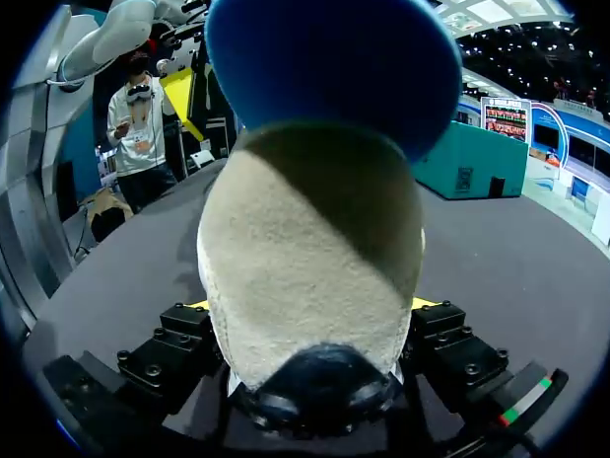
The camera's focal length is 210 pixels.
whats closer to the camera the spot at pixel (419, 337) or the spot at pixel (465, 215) The spot at pixel (419, 337)
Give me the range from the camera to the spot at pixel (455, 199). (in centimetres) 30.8 centimetres
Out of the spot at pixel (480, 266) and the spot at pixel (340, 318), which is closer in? The spot at pixel (340, 318)
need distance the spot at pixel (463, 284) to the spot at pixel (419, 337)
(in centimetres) 11.9 centimetres
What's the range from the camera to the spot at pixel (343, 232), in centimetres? 4.9 centimetres
